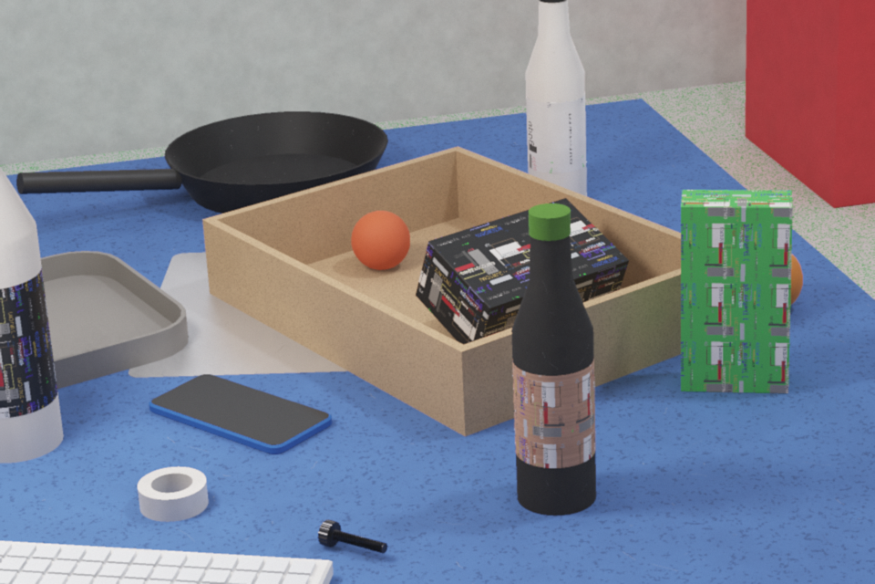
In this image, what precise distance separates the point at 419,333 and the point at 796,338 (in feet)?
1.16

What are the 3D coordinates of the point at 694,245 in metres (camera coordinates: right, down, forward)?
(0.207, -0.038, 1.673)

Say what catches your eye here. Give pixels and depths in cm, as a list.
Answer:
- bolt [335,535]: 150.7 cm
- pan [241,161]: 230.6 cm

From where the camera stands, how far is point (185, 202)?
7.228 ft

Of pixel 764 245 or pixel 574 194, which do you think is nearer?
pixel 764 245

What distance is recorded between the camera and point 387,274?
1.98m

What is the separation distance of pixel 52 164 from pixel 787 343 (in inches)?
142.49

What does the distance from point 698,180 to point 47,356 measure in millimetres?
815

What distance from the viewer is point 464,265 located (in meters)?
1.78

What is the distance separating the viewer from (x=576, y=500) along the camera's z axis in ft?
5.05

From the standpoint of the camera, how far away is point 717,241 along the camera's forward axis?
166.9 cm

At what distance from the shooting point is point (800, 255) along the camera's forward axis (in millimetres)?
1990

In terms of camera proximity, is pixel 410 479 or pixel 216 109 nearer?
pixel 410 479

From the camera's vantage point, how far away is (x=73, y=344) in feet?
6.11

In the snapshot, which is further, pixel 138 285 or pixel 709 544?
pixel 138 285

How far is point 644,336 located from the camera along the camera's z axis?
5.771ft

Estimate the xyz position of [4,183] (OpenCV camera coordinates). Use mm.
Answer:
(-335, -84, 1602)

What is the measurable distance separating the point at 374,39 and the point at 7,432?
361.9cm
